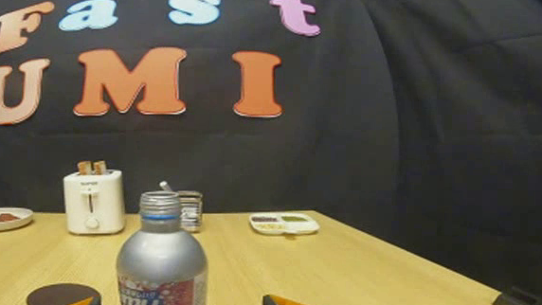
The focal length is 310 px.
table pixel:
x=363, y=268
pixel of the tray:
x=283, y=223
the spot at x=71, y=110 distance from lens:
85.3 cm
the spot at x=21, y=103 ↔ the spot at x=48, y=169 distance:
30.6 cm
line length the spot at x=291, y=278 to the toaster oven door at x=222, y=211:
Toaster oven door not found
